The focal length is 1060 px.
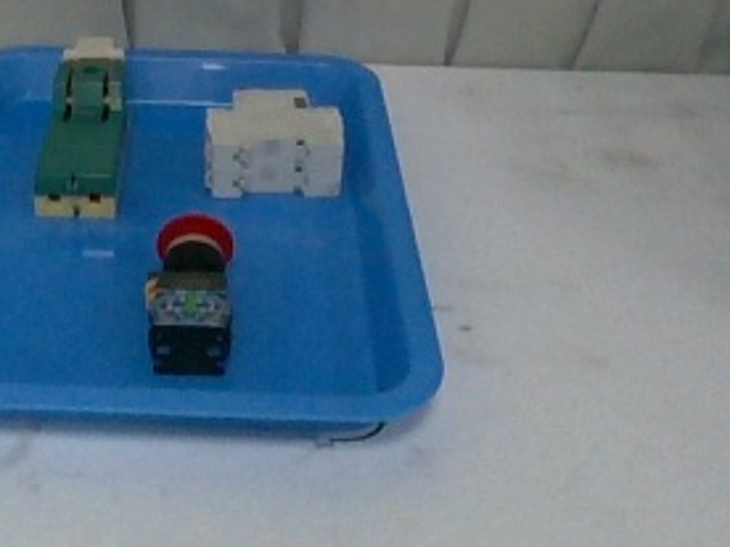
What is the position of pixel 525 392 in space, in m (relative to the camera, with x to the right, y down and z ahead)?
(0.070, 0.052, 0.499)

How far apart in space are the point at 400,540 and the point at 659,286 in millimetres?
224

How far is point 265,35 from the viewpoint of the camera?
72.4 centimetres

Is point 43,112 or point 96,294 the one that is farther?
point 43,112

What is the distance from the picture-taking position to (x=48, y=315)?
1.647ft

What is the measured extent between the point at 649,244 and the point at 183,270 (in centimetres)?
26.2

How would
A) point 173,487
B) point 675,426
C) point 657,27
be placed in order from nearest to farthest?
point 173,487 < point 675,426 < point 657,27

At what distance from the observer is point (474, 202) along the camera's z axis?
0.62 metres

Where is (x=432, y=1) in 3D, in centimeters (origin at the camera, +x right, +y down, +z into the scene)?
(4.5, -18.4, 71.3)

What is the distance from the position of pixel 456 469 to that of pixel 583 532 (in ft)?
0.18

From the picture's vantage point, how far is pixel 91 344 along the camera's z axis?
48.9cm

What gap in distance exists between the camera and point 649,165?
67.2 centimetres

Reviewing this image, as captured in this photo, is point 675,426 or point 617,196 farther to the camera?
point 617,196

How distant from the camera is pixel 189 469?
1.442ft

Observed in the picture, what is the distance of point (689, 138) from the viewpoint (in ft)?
2.31

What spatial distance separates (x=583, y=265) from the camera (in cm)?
58.1

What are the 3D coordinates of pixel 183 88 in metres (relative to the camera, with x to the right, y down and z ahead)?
(-0.118, -0.121, 0.676)

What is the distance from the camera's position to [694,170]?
2.200 feet

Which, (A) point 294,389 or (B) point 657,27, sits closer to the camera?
(A) point 294,389

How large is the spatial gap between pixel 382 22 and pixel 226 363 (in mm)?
334

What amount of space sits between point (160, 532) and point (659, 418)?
0.23 meters

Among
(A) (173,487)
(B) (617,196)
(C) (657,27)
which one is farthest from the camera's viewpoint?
(C) (657,27)

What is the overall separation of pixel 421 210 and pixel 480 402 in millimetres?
152
